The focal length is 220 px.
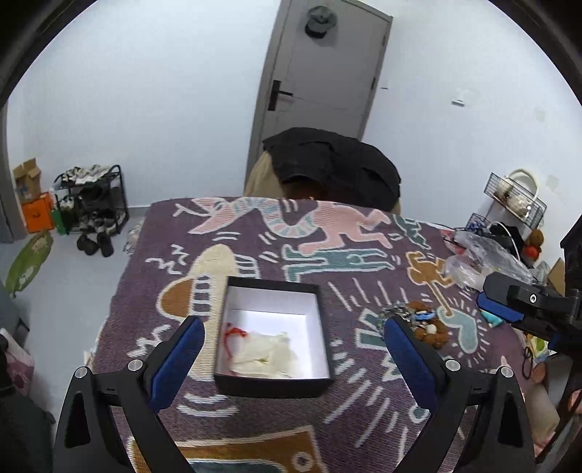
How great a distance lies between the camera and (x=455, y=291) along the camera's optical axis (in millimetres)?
398

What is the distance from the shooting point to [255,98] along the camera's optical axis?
4.186 feet

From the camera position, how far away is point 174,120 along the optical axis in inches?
47.61

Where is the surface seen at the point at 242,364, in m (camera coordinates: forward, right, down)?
(0.217, -0.055, 0.121)

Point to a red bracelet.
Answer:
(232, 336)

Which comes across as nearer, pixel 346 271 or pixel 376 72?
pixel 346 271

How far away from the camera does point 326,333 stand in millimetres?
213

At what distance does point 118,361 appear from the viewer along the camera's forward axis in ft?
0.546

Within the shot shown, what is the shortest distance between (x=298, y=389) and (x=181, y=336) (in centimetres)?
13.8

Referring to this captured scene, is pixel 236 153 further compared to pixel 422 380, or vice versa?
pixel 236 153

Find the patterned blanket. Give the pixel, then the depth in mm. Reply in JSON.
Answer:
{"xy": [254, 233], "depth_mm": 419}

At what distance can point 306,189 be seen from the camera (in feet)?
2.196

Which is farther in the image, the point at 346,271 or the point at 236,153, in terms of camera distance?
the point at 236,153

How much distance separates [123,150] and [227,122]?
0.838 metres

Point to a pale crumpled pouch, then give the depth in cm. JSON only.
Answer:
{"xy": [267, 358], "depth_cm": 22.9}

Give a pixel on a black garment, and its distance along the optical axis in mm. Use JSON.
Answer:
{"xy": [331, 167], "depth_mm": 668}

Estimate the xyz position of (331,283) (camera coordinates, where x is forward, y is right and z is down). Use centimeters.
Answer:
(35.0, 6.1, 4.8)

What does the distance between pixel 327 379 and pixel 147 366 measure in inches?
5.85

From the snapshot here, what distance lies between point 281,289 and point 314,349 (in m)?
0.079

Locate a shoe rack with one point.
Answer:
[91,203]

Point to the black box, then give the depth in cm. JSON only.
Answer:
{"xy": [273, 385], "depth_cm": 16.8}

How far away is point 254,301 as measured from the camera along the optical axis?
26.4 centimetres

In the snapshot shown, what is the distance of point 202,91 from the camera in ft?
3.742
